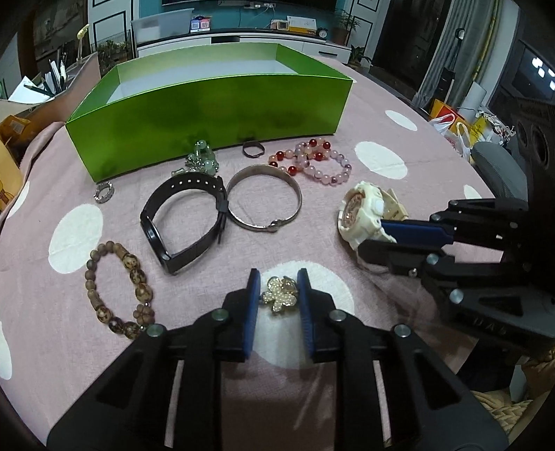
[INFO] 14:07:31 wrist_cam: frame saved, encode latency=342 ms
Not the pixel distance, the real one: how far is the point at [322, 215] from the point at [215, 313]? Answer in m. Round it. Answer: 0.11
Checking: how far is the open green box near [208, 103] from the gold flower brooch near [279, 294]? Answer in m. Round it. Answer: 0.15
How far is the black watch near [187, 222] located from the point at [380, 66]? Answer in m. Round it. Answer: 3.23
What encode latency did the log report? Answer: 342 ms
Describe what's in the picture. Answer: Black robot grippers reach over a polka-dot covered table with bracelets, rings and other small accessories in front of a green box.
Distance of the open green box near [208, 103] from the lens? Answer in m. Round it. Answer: 0.15
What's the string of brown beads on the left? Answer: It looks like a beaded bracelet.
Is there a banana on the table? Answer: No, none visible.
